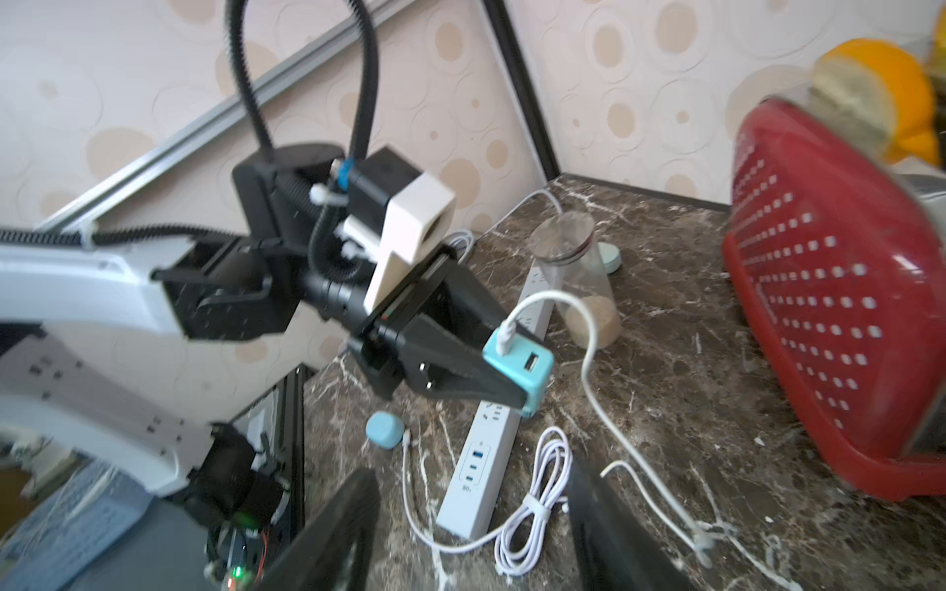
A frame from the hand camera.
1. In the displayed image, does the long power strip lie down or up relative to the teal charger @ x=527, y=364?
down
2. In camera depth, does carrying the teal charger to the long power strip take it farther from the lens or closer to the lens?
farther
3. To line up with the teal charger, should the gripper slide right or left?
right
